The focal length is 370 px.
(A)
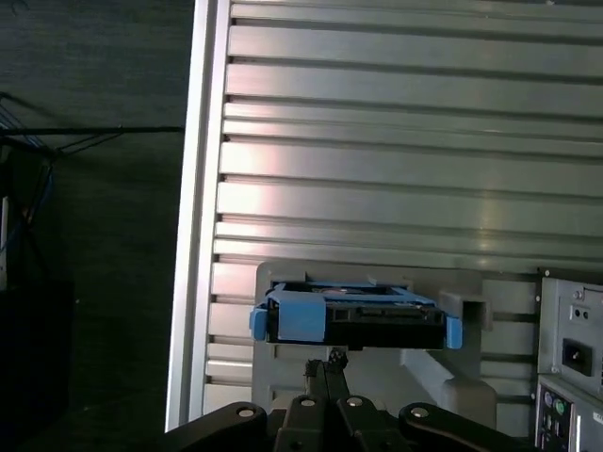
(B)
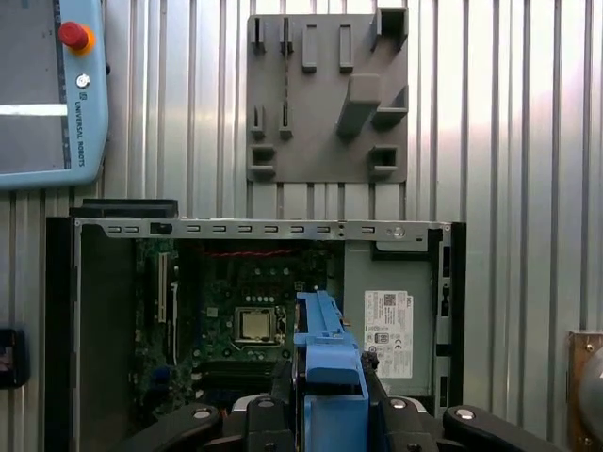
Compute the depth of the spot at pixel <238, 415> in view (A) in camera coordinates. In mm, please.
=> 104 millimeters
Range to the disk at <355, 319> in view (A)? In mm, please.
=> 211 millimeters
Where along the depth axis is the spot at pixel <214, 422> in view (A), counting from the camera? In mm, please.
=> 100 millimeters
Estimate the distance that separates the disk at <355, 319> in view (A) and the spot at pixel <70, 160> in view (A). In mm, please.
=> 1310 millimeters
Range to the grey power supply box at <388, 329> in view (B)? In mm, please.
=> 328 millimeters
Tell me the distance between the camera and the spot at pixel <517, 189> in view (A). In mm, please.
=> 365 millimeters
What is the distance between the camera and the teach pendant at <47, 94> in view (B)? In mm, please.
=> 456 millimeters
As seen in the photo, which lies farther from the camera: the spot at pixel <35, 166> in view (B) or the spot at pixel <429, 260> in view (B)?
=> the spot at pixel <35, 166> in view (B)
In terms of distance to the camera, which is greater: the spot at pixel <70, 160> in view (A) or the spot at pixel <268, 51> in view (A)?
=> the spot at pixel <70, 160> in view (A)
